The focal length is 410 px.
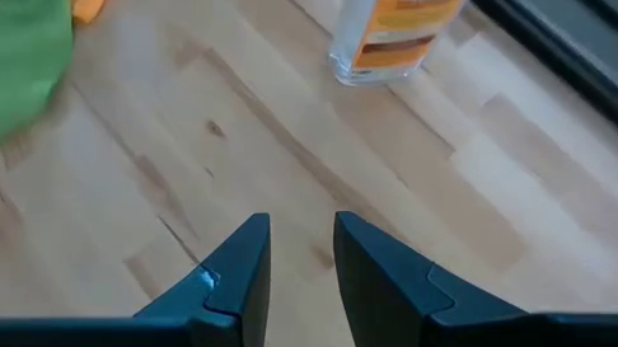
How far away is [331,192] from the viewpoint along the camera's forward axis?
357mm

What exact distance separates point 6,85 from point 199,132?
171 millimetres

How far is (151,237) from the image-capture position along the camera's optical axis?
33.3cm

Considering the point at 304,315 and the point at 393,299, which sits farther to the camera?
the point at 304,315

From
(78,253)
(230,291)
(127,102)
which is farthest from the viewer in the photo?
(127,102)

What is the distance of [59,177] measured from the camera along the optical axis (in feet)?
1.112

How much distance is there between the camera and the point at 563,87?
15.88 inches

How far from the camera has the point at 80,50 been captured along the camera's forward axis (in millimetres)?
373

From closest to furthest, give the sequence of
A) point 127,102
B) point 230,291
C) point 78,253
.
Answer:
point 230,291
point 78,253
point 127,102

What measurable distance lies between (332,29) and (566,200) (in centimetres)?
25.6

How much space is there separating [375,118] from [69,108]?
277 mm

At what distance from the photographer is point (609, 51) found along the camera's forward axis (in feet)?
4.769

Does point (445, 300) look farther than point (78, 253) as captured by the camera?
No

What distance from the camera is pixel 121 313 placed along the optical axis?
31.5 centimetres

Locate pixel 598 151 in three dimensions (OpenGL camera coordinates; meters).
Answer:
(0.255, 0.019, -0.389)

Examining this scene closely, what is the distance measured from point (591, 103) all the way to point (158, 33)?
40.8 cm

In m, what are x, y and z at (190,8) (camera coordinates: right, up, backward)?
(-0.117, 0.162, -0.394)

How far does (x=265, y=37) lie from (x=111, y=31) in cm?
14.9

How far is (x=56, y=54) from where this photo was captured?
1.173ft

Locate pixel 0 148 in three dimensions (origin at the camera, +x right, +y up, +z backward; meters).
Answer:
(-0.273, 0.022, -0.341)

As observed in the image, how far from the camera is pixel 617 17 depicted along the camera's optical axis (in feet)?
4.903

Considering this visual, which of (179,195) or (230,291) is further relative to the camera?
(179,195)

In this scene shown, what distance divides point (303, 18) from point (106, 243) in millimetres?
273
